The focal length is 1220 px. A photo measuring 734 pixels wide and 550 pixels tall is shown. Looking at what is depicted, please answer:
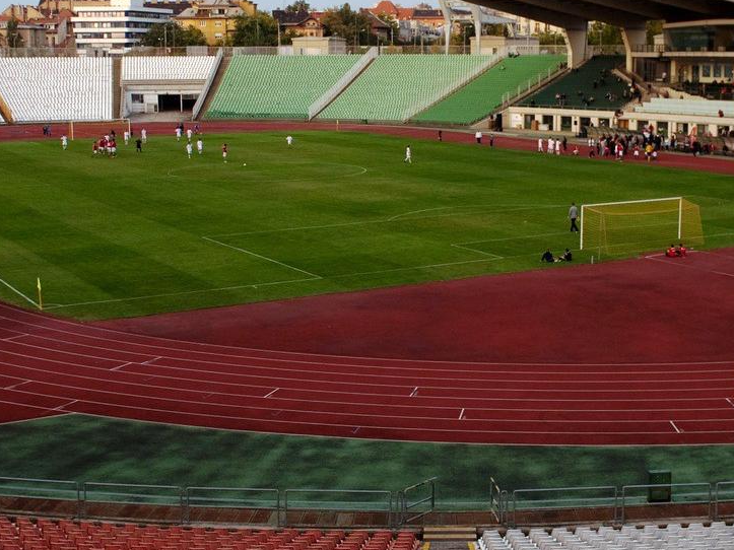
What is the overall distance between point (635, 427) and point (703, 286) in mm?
14063

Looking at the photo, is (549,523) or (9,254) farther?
(9,254)

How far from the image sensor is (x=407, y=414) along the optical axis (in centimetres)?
2631

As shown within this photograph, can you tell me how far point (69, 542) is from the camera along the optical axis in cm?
1610

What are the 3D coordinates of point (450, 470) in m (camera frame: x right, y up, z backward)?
(1.60, -3.73, -23.11)

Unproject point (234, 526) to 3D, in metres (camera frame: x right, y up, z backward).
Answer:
(-2.19, -4.17, -20.35)

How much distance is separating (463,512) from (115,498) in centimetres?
619

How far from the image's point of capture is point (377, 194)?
196ft

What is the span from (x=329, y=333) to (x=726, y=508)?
14.6m

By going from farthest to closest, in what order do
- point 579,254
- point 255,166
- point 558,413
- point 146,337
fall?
point 255,166
point 579,254
point 146,337
point 558,413

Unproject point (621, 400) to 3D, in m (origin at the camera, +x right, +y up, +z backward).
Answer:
(5.71, -2.81, -26.91)

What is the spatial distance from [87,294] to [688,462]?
21.0 m

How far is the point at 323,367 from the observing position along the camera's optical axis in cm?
2963

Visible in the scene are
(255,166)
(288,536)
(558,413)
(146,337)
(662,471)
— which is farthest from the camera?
(255,166)

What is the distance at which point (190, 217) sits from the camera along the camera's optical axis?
2074 inches

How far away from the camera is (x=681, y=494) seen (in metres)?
21.6

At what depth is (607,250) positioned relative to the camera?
44.5 meters

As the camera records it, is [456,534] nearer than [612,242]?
Yes

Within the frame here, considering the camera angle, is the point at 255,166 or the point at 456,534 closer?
the point at 456,534

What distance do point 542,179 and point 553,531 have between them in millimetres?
48129

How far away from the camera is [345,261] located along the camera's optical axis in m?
42.8

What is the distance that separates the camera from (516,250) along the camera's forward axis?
147 ft

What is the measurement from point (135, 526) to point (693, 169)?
183 ft
